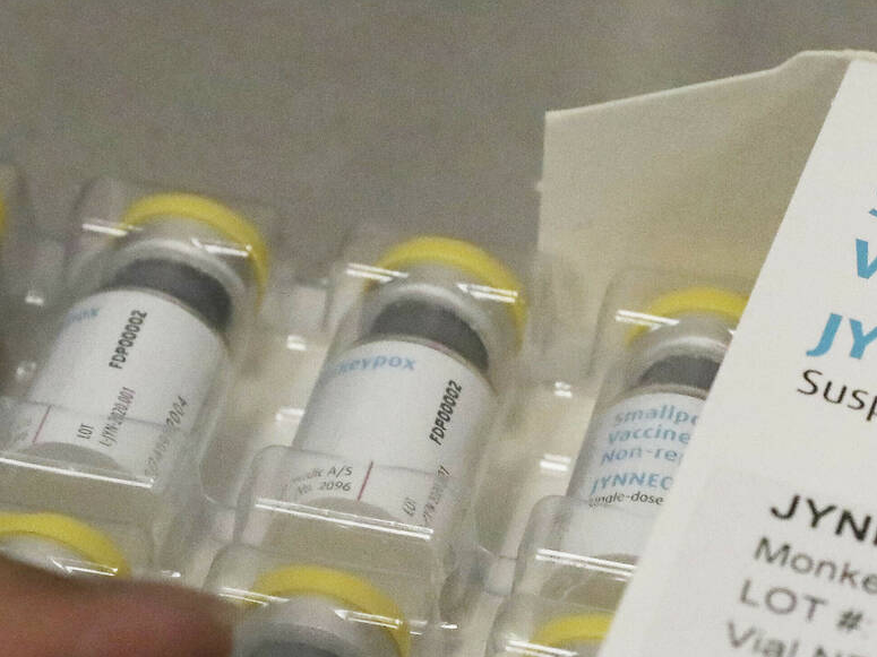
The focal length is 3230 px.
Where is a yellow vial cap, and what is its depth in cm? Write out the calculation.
Location: (341, 598)
Edges: (268, 570), (407, 629)
Size in the image = sqrt((407 - 268)^2 + (629 - 570)^2) = 151 px
Actual size: about 1.2 cm
Distance from the camera = focal length * actual size / size in the image = 3230 * 1.2 / 151 = 25.7 cm
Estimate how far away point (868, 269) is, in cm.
24.0
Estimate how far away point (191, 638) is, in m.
0.226
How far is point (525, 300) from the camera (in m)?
0.286
